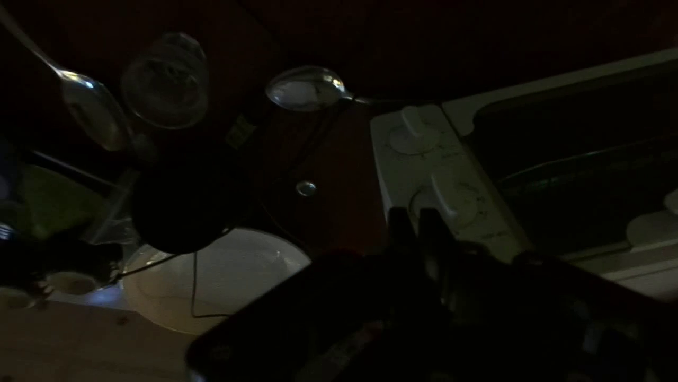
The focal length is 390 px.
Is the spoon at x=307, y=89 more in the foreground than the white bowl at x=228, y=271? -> Yes
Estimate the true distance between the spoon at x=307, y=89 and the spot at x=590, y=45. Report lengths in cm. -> 25.0 cm
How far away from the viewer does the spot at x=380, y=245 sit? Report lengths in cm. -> 48.8 cm
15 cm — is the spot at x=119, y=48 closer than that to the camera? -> No
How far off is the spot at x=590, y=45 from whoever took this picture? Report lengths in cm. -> 33.9 cm
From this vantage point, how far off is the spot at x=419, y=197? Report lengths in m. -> 0.252 m
